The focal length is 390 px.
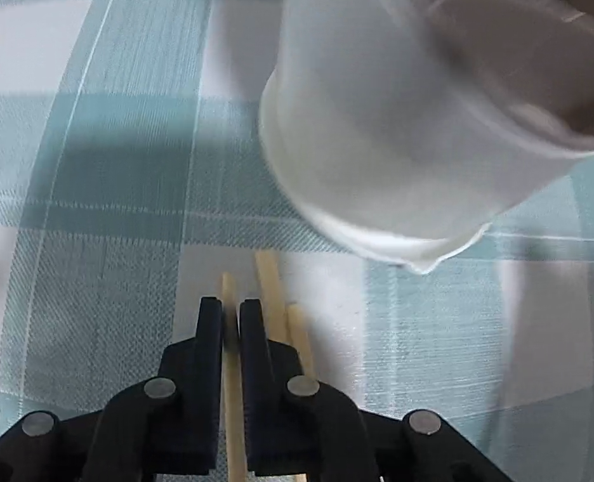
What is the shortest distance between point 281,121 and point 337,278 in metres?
0.065

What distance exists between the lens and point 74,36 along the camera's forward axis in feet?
0.540

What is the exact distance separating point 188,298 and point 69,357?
53mm

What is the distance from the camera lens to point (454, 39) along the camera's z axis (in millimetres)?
63

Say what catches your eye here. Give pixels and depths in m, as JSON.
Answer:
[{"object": "teal-and-white checked cloth", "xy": [75, 190], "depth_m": 0.144}, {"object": "white drip saucer", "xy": [386, 247], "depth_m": 0.150}]

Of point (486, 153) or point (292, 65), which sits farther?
point (292, 65)

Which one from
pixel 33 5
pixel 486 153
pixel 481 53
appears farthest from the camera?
pixel 33 5

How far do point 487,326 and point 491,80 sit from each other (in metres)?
0.130

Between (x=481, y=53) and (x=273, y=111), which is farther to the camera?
(x=273, y=111)

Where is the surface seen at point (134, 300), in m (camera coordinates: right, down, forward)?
(-0.060, 0.023, 0.138)

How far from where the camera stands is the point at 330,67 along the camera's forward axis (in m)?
0.096

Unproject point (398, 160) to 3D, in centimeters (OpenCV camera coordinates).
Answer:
(2.8, -2.1, 10.3)

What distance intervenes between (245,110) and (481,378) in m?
0.163

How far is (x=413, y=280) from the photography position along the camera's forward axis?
0.163 m

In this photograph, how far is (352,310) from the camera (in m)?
0.154

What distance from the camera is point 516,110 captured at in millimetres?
69

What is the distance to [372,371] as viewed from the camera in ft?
0.487

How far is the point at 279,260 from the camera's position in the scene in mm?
154
